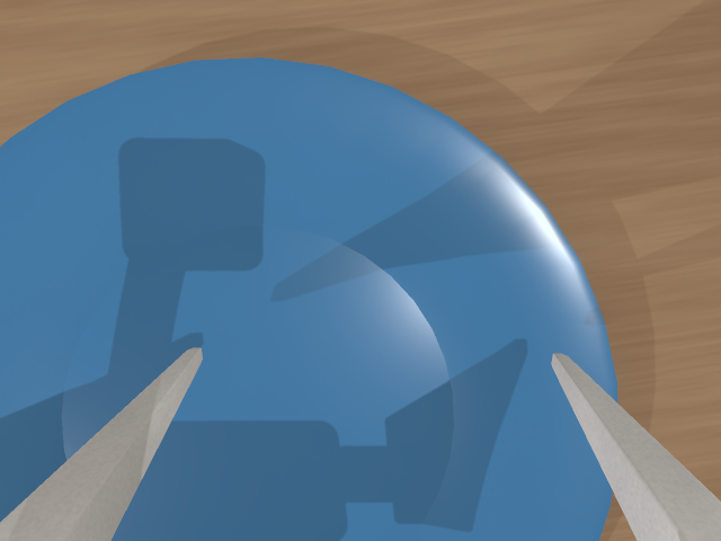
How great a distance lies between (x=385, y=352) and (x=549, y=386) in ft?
0.15

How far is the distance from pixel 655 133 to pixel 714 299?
0.05 meters

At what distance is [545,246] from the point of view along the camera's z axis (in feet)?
0.45

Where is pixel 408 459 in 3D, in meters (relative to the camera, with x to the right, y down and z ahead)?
(0.014, 0.055, 0.149)

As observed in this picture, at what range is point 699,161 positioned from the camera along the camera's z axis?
152 millimetres

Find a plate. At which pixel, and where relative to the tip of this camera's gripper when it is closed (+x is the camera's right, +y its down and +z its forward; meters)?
[302, 310], offset (-0.020, -0.010, 0.019)

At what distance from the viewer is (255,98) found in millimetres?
133

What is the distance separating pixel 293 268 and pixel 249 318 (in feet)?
0.06

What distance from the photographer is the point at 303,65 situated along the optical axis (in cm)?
13.2

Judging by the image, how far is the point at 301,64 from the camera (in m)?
0.13

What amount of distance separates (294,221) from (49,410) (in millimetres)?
88

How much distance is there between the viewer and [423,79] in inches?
5.85

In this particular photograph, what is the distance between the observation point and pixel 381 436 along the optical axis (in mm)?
148

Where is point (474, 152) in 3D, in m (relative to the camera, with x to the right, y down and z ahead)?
(0.030, -0.031, 0.134)

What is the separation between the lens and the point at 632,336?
154 millimetres
